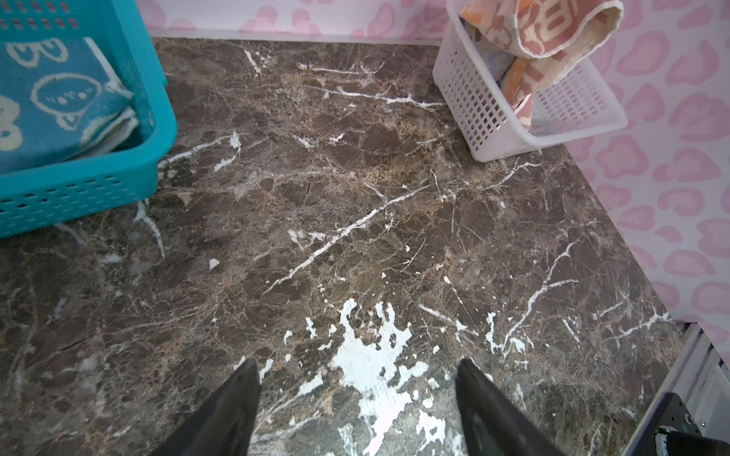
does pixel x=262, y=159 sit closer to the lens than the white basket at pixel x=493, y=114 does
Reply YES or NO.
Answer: YES.
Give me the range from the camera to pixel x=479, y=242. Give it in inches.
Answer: 15.5 in.
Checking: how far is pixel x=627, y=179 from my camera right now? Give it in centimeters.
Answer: 56.6 cm.
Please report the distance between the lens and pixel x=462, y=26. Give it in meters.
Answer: 0.378 m.
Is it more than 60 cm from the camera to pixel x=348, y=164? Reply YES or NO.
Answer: NO.
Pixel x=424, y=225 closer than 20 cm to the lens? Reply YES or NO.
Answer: NO.
